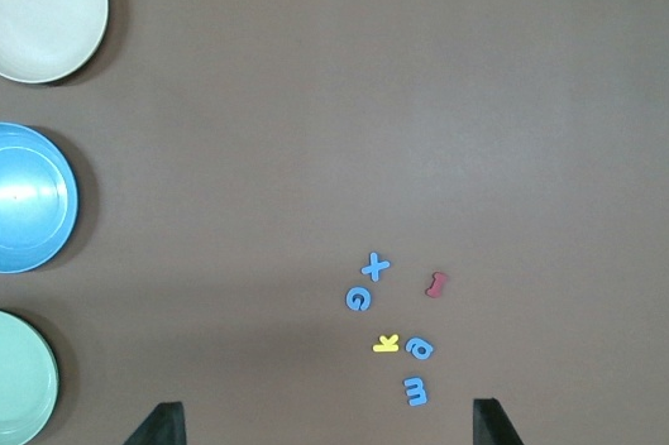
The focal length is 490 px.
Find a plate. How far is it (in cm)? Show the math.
Location: (15, 186)
Endpoints: (17, 124), (17, 272)
Apparent size = 272 − 124 = 148 px
Real size ≈ 19.3 cm
Depth = focal length × real size / apparent size = 490 × 19.3 / 148 = 63.9 cm
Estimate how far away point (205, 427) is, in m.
0.667
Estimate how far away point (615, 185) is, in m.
0.623
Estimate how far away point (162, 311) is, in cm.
65.9
